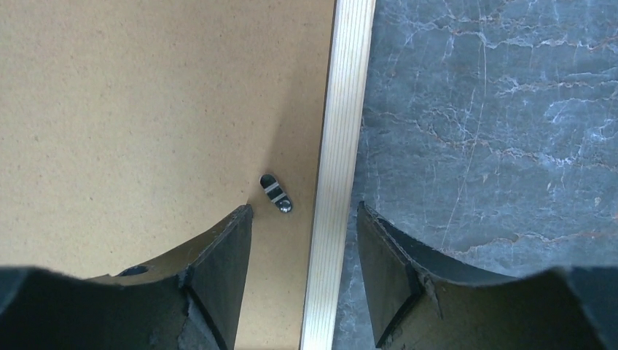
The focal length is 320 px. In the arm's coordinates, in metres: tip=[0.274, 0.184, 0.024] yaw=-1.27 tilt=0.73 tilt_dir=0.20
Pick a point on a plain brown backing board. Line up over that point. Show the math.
Plain brown backing board: pixel (162, 92)
Going straight down, the gripper lands at: (301, 203)
Error right in the picture ≈ -0.067 m
Error up in the picture ≈ 0.055 m
Picture right, in the arm's axes = (cos(yaw), sin(yaw)) = (cos(-1.27), sin(-1.27)) = (0.296, -0.955)
Picture up, in the arm's axes = (-sin(yaw), cos(yaw)) = (0.955, 0.296)
Move = error right * picture right + error up * picture up = -0.067 * (0.296, -0.955) + 0.055 * (0.955, 0.296) = (0.033, 0.080) m
Target = tip + move = (0.274, 0.184) + (0.033, 0.080) = (0.307, 0.264) m
Length of the move = sqrt(0.033^2 + 0.080^2) = 0.087 m
Lined up before the move (within 0.02 m)? 0.087 >= 0.02, so no
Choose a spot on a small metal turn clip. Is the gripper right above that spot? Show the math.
Small metal turn clip: pixel (269, 182)
Going straight down, the gripper lands at: (301, 203)
Error right in the picture ≈ -0.017 m
Error up in the picture ≈ 0.013 m
Picture right, in the arm's axes = (cos(yaw), sin(yaw)) = (cos(-1.27), sin(-1.27)) = (0.296, -0.955)
Picture up, in the arm's axes = (-sin(yaw), cos(yaw)) = (0.955, 0.296)
Move = error right * picture right + error up * picture up = -0.017 * (0.296, -0.955) + 0.013 * (0.955, 0.296) = (0.007, 0.020) m
Target = tip + move = (0.274, 0.184) + (0.007, 0.020) = (0.281, 0.204) m
Length of the move = sqrt(0.007^2 + 0.020^2) = 0.021 m
Lined up (within 0.02 m)? 0.021 >= 0.02, so no
